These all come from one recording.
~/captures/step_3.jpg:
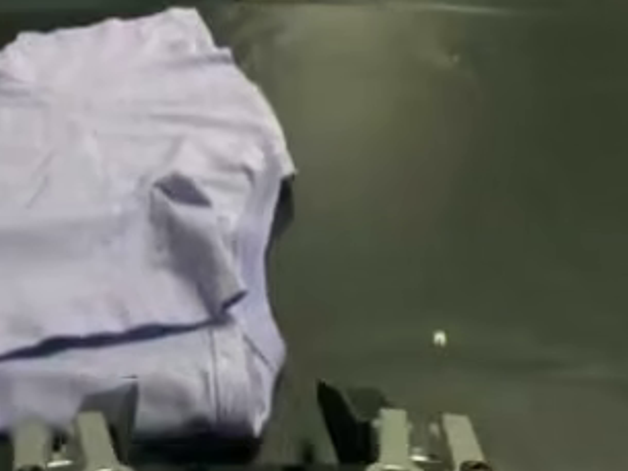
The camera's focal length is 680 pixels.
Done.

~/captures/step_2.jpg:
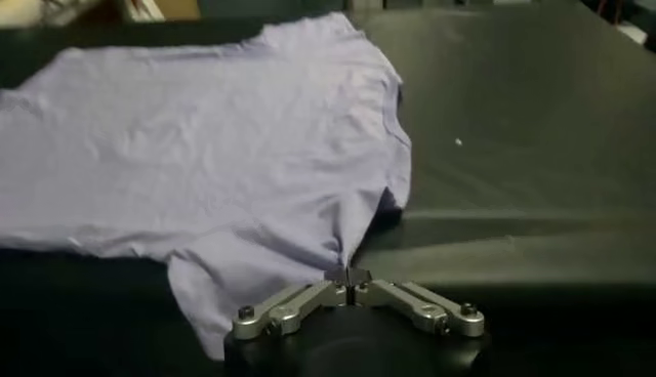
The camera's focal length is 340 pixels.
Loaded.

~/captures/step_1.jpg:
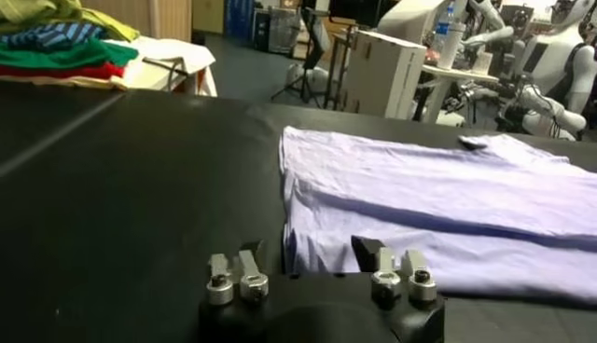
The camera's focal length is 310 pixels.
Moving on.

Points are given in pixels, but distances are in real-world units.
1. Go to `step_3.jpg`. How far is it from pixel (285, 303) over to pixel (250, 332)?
~3.5 cm.
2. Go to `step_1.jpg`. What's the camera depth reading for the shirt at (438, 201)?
~35.8 cm.
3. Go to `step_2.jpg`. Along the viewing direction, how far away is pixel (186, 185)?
~34.9 cm.
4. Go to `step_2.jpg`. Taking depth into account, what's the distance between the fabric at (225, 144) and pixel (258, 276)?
~19.1 cm.
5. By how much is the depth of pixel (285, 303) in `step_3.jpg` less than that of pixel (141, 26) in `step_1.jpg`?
151.3 cm.
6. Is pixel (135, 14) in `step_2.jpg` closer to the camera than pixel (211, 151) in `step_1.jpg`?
No.
